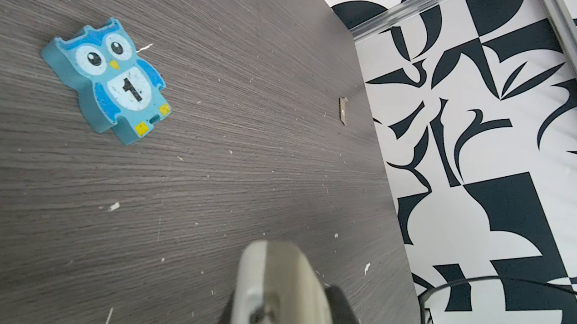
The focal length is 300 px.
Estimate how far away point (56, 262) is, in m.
0.157
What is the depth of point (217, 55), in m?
0.320
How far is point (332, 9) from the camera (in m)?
0.828
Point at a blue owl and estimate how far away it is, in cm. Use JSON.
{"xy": [96, 64], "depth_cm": 18.5}
